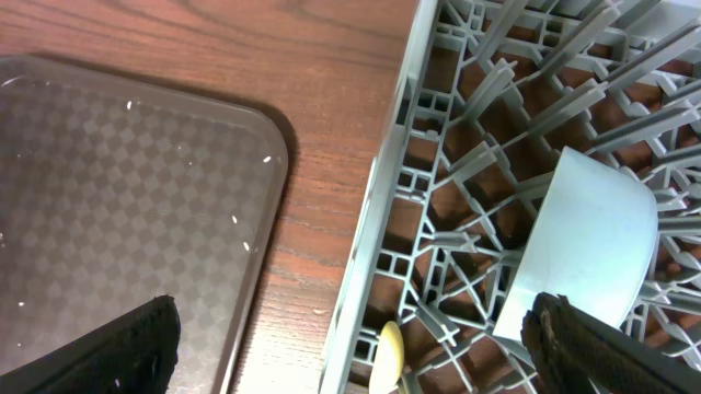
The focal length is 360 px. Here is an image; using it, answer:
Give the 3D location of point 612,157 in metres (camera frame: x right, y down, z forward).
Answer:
(0.206, -0.030, 0.273)

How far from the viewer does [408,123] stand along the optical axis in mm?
205

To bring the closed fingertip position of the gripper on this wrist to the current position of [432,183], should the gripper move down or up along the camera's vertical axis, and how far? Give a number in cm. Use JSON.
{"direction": "up", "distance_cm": 4.4}

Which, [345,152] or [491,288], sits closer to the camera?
[491,288]

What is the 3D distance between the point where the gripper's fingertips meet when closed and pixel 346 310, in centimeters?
9.6

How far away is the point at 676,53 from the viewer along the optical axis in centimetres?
23.1

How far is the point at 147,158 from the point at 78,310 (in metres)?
0.14

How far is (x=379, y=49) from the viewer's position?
12.37 inches

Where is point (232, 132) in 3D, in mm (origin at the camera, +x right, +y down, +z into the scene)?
(-98, -54, 306)

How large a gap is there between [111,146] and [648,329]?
45.8cm

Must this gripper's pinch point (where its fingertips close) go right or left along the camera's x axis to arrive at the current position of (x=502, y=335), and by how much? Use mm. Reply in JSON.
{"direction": "right", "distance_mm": 81}

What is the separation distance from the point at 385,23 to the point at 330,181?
0.15 meters

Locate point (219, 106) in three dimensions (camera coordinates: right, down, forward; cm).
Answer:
(-11.0, -7.6, 30.6)

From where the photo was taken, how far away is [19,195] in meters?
0.30

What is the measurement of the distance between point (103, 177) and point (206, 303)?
14.2cm

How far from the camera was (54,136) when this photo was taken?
1.021ft

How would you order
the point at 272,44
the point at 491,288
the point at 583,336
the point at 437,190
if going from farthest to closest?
the point at 272,44 → the point at 437,190 → the point at 491,288 → the point at 583,336

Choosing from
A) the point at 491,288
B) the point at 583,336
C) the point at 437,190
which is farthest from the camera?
the point at 437,190

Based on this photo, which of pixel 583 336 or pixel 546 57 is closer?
pixel 583 336

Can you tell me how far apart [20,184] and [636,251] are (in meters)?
0.44

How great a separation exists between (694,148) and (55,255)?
502 millimetres

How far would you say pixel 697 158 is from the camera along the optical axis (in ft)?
0.81

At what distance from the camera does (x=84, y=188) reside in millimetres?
304

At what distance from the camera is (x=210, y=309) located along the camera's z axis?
0.941 ft

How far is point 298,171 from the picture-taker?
0.30 meters

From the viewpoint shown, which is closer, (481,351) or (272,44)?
(481,351)

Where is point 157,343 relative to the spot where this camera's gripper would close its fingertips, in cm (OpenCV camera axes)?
(-4.6, 0.1, -1.0)
